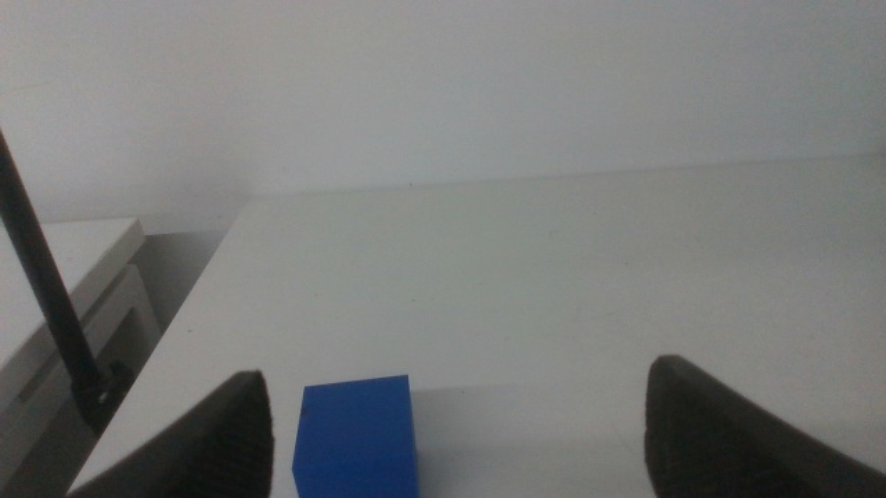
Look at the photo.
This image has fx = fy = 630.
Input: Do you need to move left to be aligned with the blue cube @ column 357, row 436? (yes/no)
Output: Yes.
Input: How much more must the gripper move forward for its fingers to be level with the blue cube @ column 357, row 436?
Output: About 13 cm.
